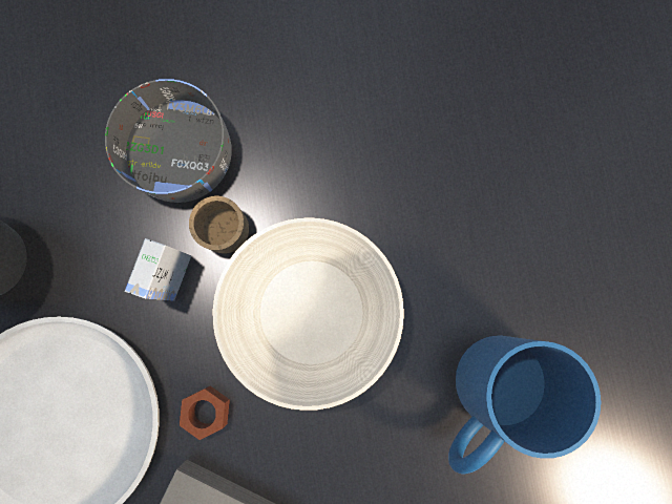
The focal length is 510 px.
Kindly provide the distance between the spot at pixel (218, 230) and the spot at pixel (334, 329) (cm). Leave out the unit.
12.1
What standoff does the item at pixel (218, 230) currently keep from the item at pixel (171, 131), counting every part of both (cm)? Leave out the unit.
1.1
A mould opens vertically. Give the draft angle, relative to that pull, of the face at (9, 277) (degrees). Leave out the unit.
12
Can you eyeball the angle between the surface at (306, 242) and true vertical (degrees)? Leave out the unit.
28
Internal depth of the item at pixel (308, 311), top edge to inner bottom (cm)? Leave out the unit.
4.6
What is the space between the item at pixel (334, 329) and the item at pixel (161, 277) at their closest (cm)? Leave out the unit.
4.0
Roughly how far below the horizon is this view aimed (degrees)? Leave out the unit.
83
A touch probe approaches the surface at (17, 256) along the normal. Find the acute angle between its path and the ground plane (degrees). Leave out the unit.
12
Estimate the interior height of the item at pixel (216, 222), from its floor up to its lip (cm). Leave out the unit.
2.6
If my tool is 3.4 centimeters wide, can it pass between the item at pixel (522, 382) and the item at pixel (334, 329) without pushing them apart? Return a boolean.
true
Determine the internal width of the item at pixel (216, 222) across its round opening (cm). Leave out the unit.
3.4
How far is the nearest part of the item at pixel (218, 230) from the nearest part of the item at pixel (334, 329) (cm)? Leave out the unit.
1.9
